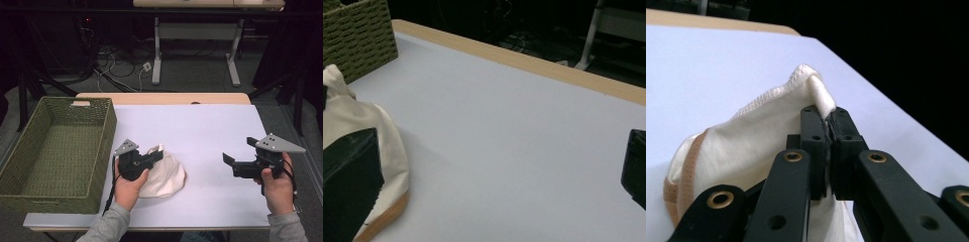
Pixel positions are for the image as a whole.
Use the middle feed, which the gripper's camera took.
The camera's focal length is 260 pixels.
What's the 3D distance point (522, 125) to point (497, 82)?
Just about 11.3cm.
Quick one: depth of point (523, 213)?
Close to 27.2cm.
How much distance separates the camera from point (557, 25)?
I'd say 196.3cm.
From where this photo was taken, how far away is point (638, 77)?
162.9cm from the camera.
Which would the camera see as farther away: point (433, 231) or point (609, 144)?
The farther one is point (609, 144).
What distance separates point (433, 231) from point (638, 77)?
Close to 173.3cm.
